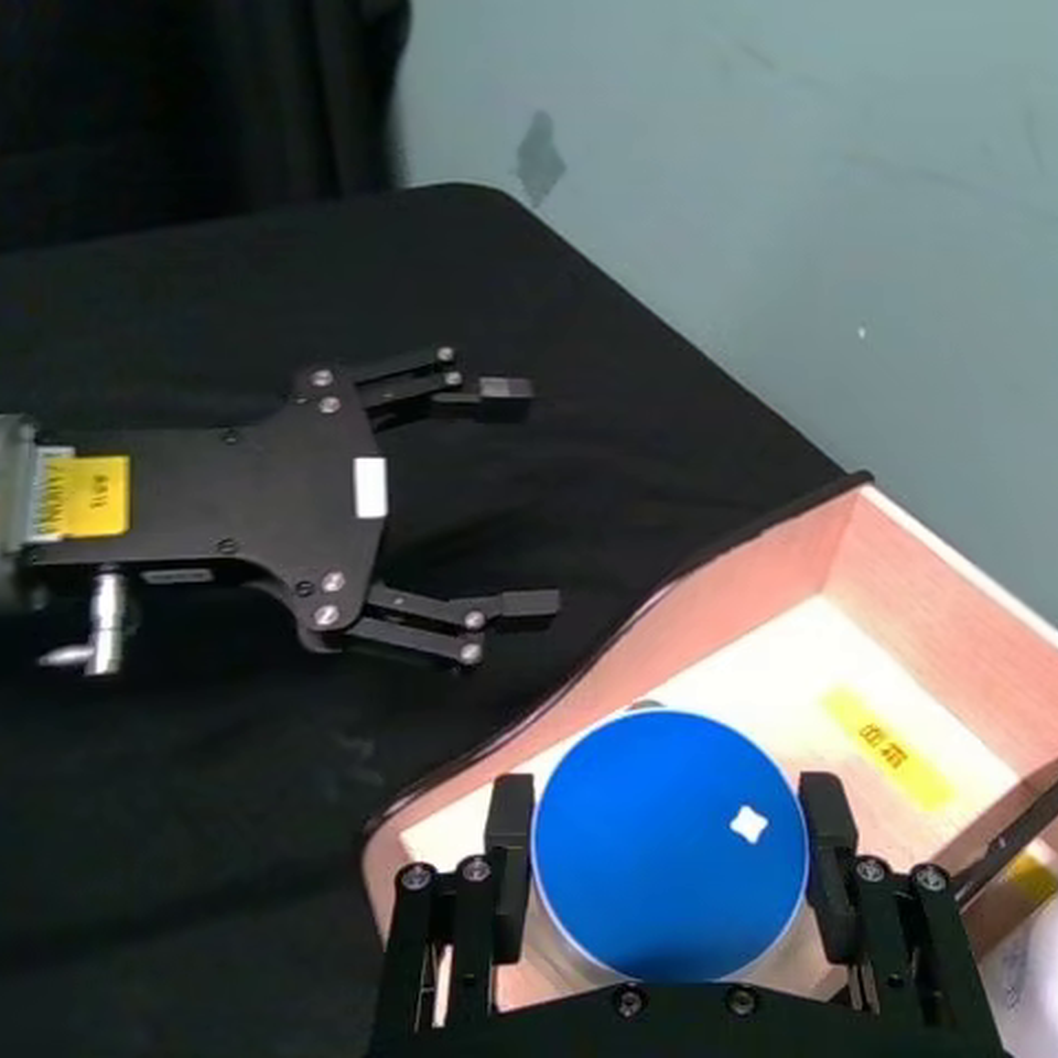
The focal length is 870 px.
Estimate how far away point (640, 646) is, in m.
0.263
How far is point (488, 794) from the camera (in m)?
0.255
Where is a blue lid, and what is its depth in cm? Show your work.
Position in the image: (668, 825)
Edges: (533, 855), (806, 837)
Size in the image = √((806 − 533)² + (855 − 837)²) = 274 px
Real size ≈ 4.7 cm
Depth = focal length × real size / size in the image = 870 × 4.7 / 274 = 14.9 cm
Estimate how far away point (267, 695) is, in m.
0.365
